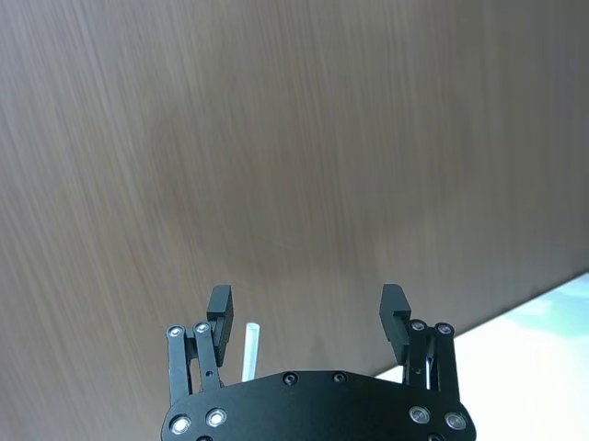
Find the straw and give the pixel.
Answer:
(250, 349)

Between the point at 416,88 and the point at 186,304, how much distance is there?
1.146 ft

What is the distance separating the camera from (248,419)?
4.67 inches

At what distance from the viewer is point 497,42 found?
0.446 meters

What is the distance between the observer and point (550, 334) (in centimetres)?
48.6

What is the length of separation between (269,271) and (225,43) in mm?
228

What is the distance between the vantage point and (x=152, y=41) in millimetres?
315

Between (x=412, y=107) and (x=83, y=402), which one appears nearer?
(x=83, y=402)

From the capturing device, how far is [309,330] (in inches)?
16.32

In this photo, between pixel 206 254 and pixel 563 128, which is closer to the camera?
pixel 206 254

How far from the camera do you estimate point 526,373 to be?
42.5cm

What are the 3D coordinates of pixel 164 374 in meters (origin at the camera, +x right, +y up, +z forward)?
(-0.130, -0.153, 0.361)

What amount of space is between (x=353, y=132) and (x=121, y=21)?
244 mm

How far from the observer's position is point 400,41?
15.85 inches

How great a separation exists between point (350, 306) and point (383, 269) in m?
0.060

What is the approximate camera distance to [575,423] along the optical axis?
352 millimetres

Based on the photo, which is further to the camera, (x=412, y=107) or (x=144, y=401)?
(x=412, y=107)

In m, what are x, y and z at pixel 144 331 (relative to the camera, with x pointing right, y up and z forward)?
(-0.144, -0.105, 0.347)
